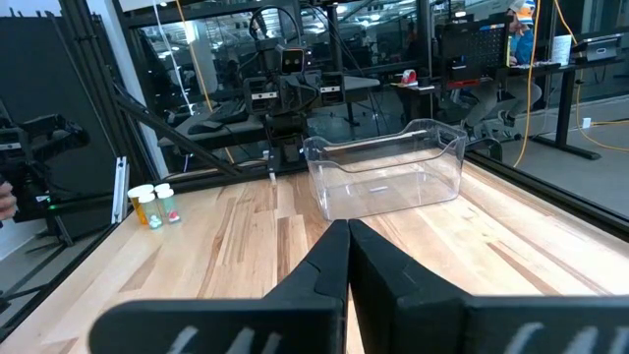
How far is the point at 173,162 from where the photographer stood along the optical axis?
2.760 feet

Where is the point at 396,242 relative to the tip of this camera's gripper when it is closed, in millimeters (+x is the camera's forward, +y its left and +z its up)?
(314, -89, -69)

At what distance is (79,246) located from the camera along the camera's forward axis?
2302 mm

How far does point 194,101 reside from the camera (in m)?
3.557

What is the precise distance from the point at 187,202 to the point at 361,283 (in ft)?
2.121

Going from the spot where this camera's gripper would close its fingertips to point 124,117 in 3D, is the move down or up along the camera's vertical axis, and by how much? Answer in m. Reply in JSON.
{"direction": "up", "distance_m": 0.141}

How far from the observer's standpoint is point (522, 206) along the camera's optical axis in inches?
18.05

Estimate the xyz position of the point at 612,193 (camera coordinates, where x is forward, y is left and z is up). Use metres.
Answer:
(1.987, -1.834, -0.105)

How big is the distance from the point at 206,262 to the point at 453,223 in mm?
348

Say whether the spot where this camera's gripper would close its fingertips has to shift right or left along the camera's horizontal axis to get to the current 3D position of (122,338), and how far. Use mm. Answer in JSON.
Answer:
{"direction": "left", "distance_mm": 33}

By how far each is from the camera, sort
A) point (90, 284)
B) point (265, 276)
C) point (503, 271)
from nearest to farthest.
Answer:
point (503, 271), point (265, 276), point (90, 284)

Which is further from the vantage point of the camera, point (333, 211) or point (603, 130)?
point (603, 130)

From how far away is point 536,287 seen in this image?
1.036 feet

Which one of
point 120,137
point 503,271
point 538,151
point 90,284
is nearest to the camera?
point 503,271

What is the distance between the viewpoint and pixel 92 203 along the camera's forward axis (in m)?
0.707

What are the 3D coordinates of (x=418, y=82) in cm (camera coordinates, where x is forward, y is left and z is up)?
(248.0, -75.5, 73.6)

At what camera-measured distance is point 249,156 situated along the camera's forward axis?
3.190 feet

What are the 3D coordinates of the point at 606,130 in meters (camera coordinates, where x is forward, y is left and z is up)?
(3.022, -2.733, 0.443)

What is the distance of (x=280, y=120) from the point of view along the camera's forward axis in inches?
28.12

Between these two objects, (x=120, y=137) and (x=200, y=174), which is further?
(x=200, y=174)

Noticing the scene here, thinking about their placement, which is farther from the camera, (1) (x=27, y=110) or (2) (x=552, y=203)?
(1) (x=27, y=110)

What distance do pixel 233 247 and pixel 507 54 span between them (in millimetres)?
2408

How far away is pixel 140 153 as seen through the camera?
68.4cm

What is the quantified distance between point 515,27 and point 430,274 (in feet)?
8.574

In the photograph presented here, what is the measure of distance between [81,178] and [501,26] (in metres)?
2.978

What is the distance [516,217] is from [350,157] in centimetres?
37.0

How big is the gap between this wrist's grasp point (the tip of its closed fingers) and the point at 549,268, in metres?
0.334
